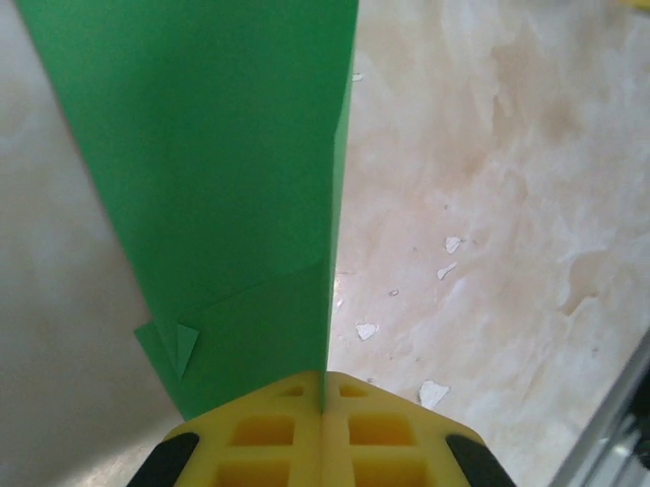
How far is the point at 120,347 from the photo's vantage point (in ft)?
0.310

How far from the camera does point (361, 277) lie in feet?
0.422

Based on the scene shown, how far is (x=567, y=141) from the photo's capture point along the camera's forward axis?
0.182m

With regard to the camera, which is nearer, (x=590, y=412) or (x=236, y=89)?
(x=236, y=89)

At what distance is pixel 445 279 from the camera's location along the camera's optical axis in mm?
148

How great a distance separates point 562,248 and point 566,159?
0.041 meters

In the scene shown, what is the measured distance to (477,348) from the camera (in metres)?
0.161

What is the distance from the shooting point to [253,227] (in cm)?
10.7

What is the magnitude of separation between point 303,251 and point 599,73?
181 mm

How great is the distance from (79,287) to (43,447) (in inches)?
1.44

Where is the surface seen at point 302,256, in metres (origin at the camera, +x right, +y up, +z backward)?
(-0.005, -0.003, -0.115)

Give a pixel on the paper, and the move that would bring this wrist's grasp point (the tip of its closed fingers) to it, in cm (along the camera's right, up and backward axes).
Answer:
(223, 193), offset (-2.5, 4.8, -0.9)

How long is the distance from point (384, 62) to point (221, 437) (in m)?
0.115

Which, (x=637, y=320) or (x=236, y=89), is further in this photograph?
(x=637, y=320)

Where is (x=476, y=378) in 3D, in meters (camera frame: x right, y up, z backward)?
(0.065, -0.054, -0.162)

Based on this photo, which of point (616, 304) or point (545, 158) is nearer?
point (545, 158)

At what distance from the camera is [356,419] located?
7.1 centimetres

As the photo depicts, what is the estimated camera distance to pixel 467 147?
14.9cm
